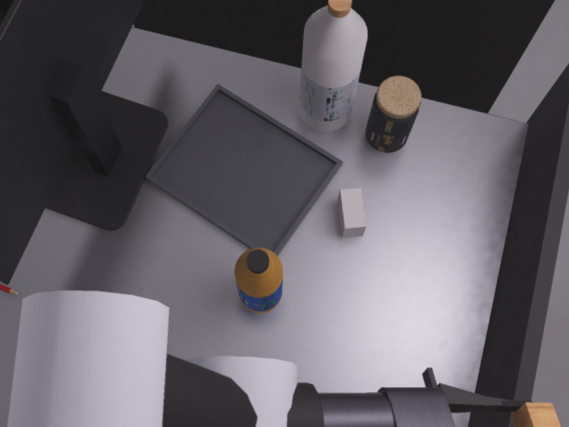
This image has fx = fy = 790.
Q1. camera to pixel (135, 162) distance pls
Give it in feet. Reply in plain English.
A1. Looking through the camera, pixel (135, 162) is about 4 feet away.

Q2. Need depth of the bottle seen at (331, 65) from the camera. Give it in feet. Reply in plain English.
A2. Along the camera's viewing axis, the bottle seen at (331, 65) is 4 feet out.

Q3. Camera distance of the tray seen at (244, 171), in feet? Reply in plain English.
A3. The depth of the tray seen at (244, 171) is 4 feet.

Q4. What's the length of the vector from the tray seen at (244, 171) to pixel (565, 318), in feet? Reply in plain English.
A4. Pixel (565, 318) lies at a distance from the tray seen at (244, 171) of about 4 feet.

